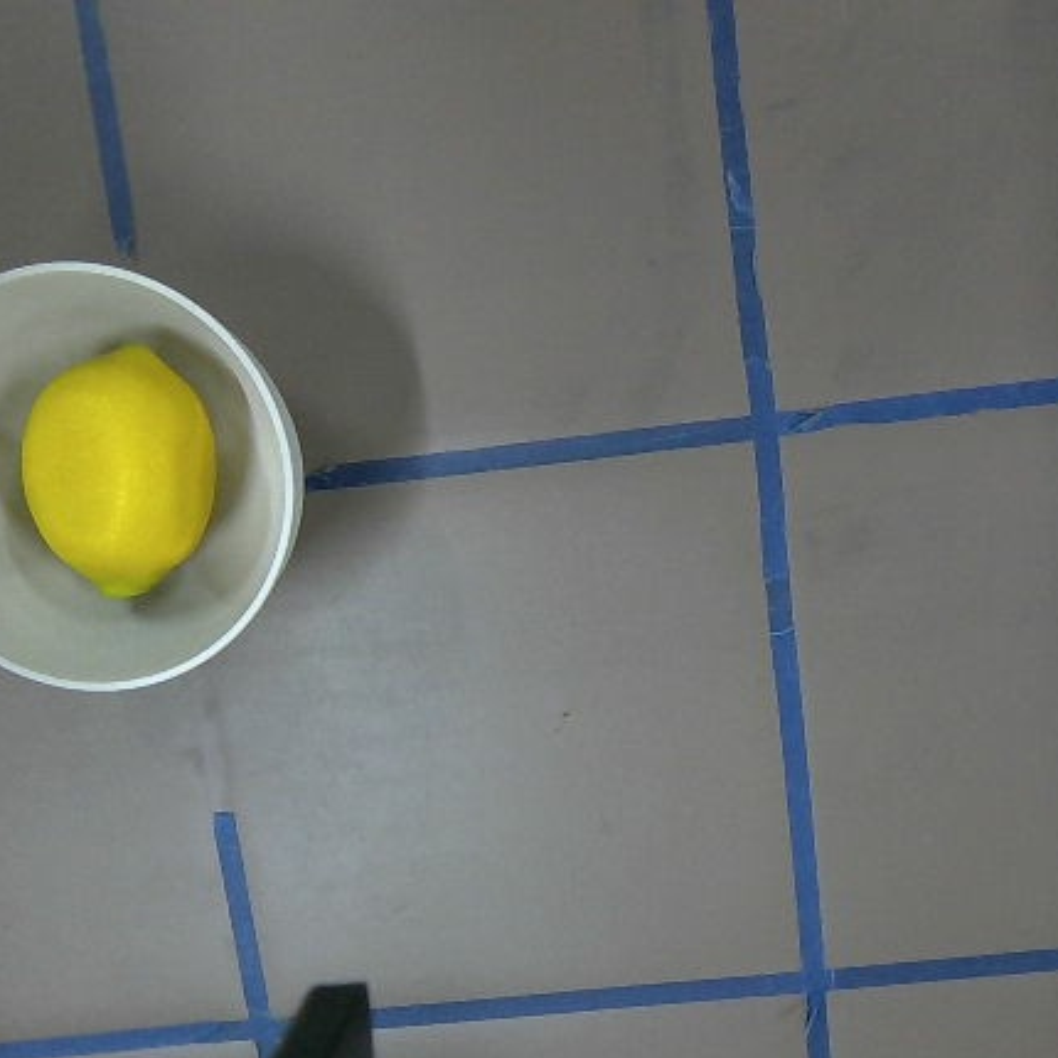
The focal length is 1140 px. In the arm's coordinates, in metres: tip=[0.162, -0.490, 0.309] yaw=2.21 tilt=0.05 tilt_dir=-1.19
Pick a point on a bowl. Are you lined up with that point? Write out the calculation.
Bowl: pixel (82, 665)
Going straight down, the gripper lands at: (694, 654)
Error right in the image ≈ -0.226 m
Error up in the image ≈ 0.010 m
Image right, in the arm's axes = (cos(yaw), sin(yaw)) = (cos(2.21), sin(2.21)) = (-0.597, 0.803)
Image up, in the arm's axes = (-sin(yaw), cos(yaw)) = (-0.803, -0.597)
Move = error right × image right + error up × image up = -0.226 × (-0.597, 0.803) + 0.010 × (-0.803, -0.597) = (0.127, -0.187) m
Target = tip + move = (0.162, -0.490) + (0.127, -0.187) = (0.289, -0.677) m
Distance to move = √(0.127² + (-0.187)²) = 0.226 m
Lined up (within 0.02 m)? 0.226 ≥ 0.02, so no
